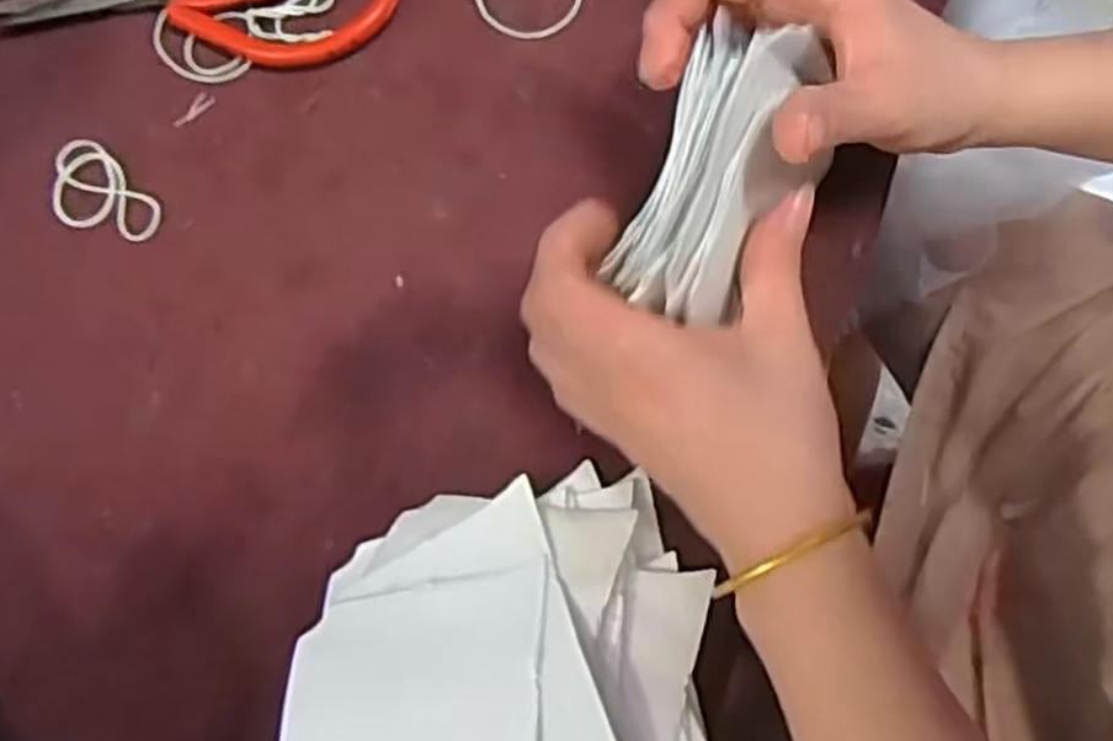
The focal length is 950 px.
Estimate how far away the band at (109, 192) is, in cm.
40.5
